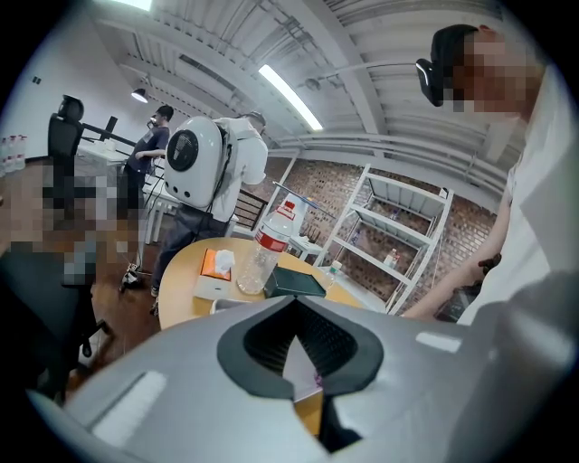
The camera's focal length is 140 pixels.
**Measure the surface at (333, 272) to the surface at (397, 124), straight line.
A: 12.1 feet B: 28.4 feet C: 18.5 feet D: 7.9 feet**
D: 7.9 feet

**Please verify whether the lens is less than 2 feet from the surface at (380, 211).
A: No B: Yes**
A: No

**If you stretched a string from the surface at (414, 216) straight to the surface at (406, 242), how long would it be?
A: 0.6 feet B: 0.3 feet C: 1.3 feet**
C: 1.3 feet

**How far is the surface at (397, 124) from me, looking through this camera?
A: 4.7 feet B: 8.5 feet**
A: 4.7 feet

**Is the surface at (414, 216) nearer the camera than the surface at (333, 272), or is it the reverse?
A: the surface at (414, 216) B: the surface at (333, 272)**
B: the surface at (333, 272)

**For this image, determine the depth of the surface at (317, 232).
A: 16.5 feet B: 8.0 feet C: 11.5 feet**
B: 8.0 feet

